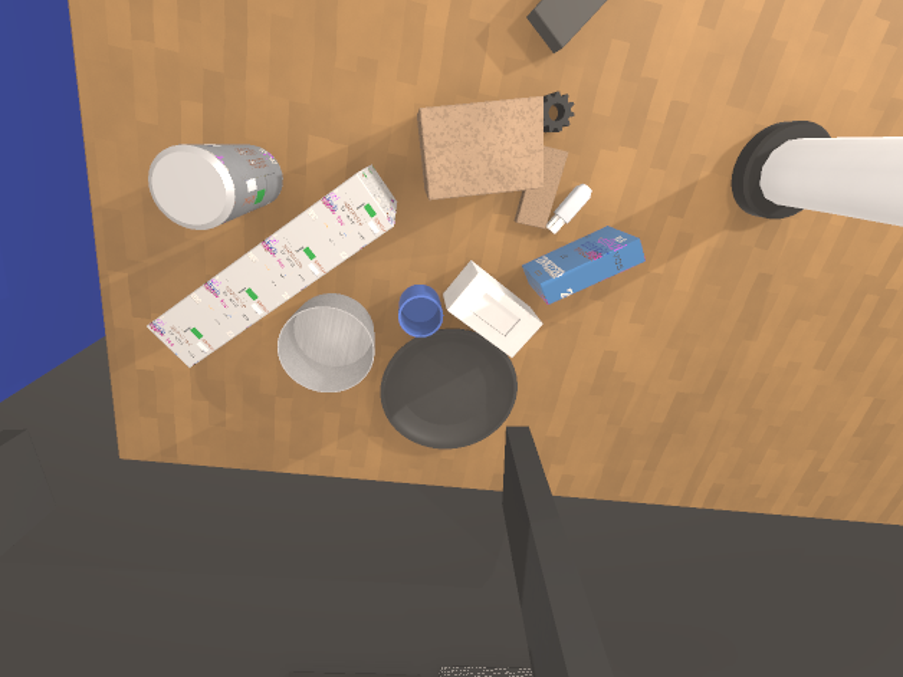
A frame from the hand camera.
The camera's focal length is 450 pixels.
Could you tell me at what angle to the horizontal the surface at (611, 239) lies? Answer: Roughly 90°.
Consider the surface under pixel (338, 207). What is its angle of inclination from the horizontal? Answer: Roughly 0°.
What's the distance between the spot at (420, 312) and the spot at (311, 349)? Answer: Roughly 12 cm.
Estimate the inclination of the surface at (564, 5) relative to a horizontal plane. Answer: Roughly 0°.
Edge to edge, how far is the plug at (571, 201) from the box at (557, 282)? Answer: Roughly 2 cm.
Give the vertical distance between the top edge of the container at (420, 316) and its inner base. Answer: Roughly 3 cm.
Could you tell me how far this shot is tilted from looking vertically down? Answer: Roughly 24°.
